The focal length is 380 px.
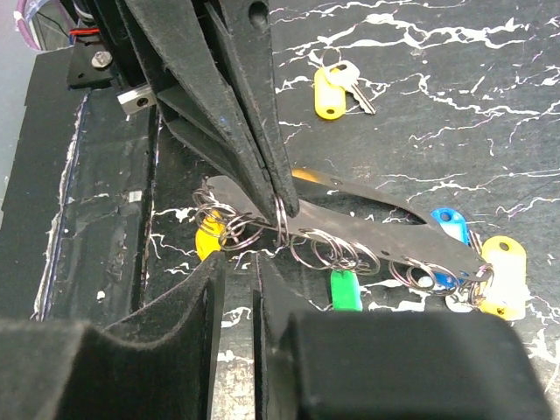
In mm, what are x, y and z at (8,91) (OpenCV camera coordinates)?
(-257, -112, 340)

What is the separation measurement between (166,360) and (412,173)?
0.225 m

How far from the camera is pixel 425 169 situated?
10.00 inches

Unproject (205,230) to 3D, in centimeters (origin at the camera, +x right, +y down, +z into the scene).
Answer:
(-5.0, 1.4, 24.8)

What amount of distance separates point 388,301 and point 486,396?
0.200m

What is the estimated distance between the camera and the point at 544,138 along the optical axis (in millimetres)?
253

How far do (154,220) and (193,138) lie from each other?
10.2cm

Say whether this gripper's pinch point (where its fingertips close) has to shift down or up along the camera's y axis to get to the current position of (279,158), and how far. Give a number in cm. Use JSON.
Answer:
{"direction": "up", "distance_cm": 4.0}

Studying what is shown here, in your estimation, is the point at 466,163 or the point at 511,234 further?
the point at 466,163

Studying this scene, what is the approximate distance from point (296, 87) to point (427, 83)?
0.095 metres

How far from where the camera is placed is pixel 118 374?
4.6 centimetres

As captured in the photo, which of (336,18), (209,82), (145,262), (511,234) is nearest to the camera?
(209,82)

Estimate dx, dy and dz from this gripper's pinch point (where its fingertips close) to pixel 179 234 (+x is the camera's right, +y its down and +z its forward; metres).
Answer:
(-0.051, -0.003, 0.107)

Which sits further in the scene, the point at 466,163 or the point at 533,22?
the point at 533,22

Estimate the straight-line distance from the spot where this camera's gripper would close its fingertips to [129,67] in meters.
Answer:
0.104

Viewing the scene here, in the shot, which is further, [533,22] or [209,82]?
[533,22]

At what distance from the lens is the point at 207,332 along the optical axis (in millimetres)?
113

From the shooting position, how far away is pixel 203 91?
0.136 metres

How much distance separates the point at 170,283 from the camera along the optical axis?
24.2 cm

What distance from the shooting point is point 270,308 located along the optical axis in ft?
0.284

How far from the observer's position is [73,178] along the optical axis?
28.9 cm

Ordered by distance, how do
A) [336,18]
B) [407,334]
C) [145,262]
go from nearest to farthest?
1. [407,334]
2. [145,262]
3. [336,18]

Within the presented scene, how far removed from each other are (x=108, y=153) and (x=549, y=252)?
307 millimetres

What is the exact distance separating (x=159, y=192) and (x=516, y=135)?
0.803 feet

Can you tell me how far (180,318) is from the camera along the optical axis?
3.11 inches

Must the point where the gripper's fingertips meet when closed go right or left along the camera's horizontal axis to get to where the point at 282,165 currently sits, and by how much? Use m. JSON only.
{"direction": "right", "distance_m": 0.018}

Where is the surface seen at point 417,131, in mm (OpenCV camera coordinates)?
(94, -54, 267)
